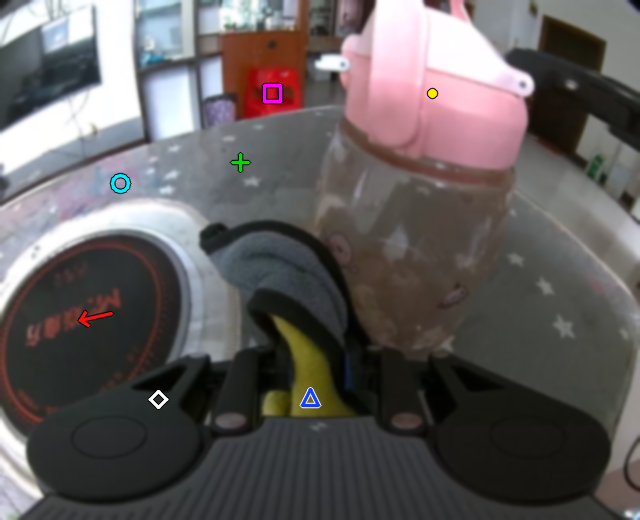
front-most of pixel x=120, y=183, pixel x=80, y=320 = pixel x=80, y=320
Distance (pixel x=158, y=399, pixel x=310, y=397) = 53mm
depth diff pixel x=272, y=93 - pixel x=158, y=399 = 1798mm
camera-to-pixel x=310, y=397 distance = 98mm
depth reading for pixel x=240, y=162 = 383mm
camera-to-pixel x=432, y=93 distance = 89mm
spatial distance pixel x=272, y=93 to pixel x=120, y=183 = 1877mm
